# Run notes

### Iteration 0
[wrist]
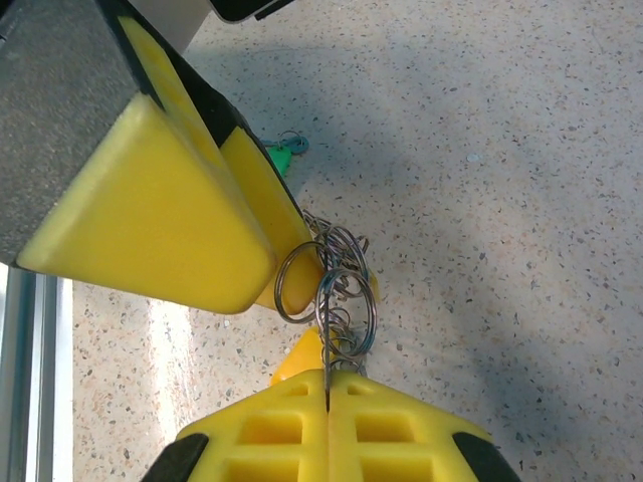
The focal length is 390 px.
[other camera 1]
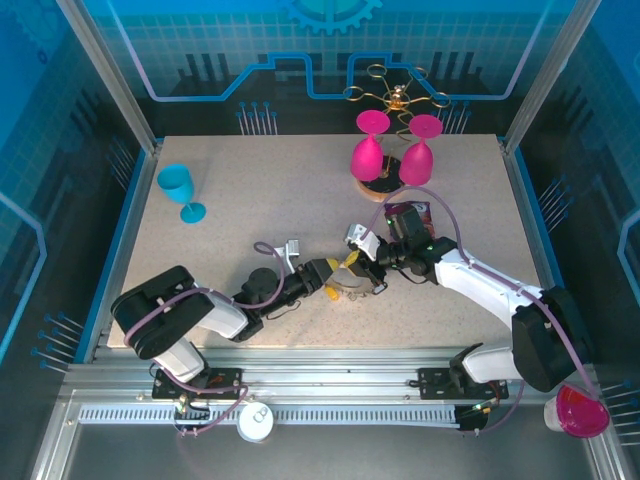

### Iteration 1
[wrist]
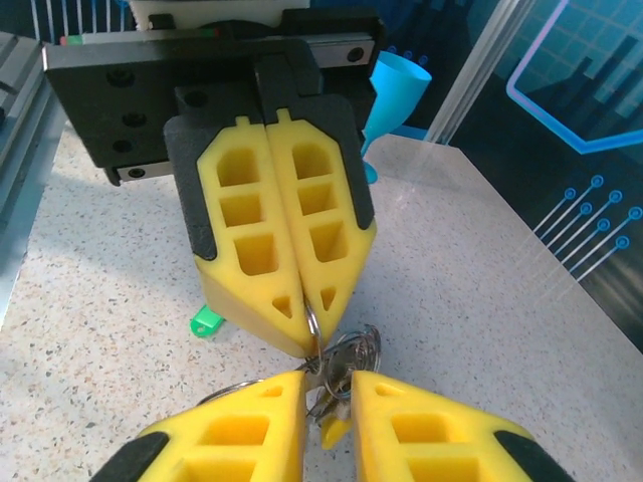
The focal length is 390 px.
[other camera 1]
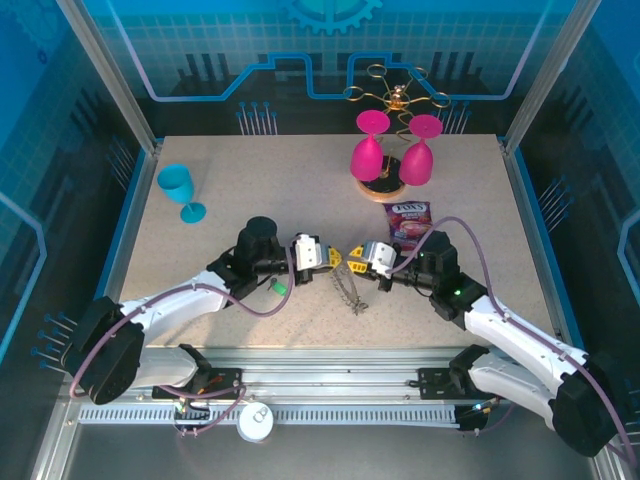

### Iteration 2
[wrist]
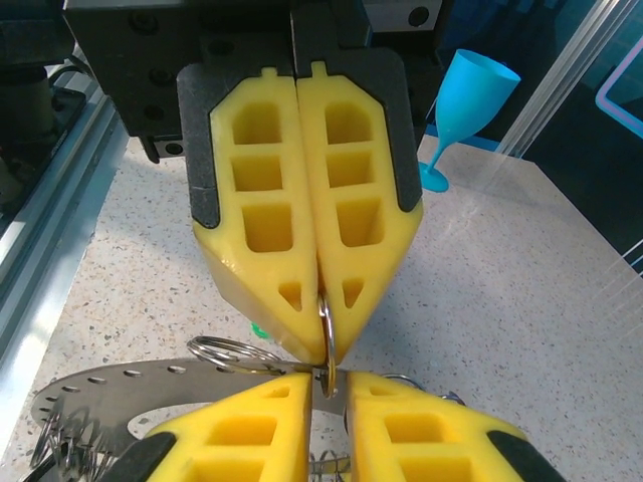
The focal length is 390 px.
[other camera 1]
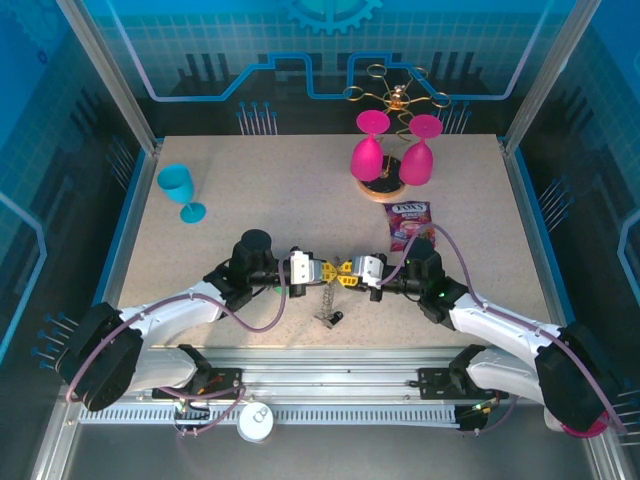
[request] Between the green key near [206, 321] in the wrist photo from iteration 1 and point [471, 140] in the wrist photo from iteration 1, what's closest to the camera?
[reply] The closer one is the green key near [206, 321] in the wrist photo from iteration 1.
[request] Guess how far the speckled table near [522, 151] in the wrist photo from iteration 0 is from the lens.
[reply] About 10.3 in from the camera.
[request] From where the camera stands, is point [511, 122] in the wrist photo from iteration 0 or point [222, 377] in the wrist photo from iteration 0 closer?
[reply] Going with point [222, 377] in the wrist photo from iteration 0.
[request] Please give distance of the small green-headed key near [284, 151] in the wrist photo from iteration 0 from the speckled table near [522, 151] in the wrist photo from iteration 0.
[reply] Just about 6.4 in.
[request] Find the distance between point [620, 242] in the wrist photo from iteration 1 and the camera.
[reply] I'd say 21.8 in.
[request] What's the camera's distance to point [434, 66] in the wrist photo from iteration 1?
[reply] I'd say 30.7 in.
